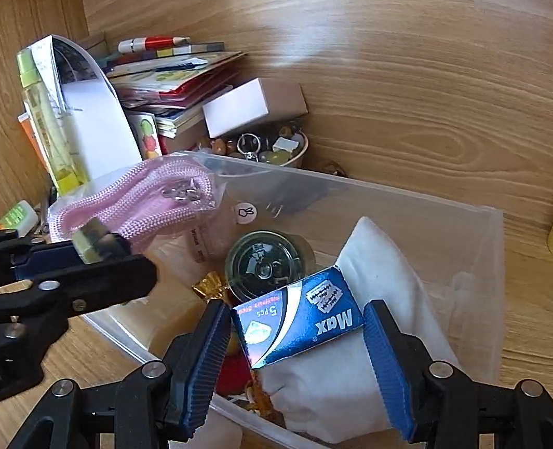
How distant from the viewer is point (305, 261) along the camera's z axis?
6.02 inches

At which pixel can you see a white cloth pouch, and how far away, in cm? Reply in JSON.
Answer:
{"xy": [393, 278], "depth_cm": 11.2}

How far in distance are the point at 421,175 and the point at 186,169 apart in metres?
0.219

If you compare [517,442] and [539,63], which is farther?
[539,63]

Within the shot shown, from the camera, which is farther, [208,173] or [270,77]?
[270,77]

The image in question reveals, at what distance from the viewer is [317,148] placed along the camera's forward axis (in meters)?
0.330

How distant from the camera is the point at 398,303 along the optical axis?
0.109m

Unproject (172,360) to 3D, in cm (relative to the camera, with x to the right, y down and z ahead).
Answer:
(-3.0, 3.9, 8.2)

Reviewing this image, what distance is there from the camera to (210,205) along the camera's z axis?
7.46 inches

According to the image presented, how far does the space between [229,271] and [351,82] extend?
21.3 cm

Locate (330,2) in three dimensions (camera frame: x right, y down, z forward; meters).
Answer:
(0.045, -0.197, 0.230)

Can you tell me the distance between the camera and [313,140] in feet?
1.071

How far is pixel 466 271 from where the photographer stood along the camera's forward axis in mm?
191

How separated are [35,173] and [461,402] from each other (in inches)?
20.46

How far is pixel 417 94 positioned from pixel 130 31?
36.9cm

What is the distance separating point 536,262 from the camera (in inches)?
8.38

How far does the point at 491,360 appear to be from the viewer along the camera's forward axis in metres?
0.094

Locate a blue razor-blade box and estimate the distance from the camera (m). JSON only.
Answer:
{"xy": [300, 315], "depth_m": 0.115}

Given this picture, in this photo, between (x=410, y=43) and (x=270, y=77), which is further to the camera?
(x=270, y=77)

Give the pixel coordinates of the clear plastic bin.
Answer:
(482,248)
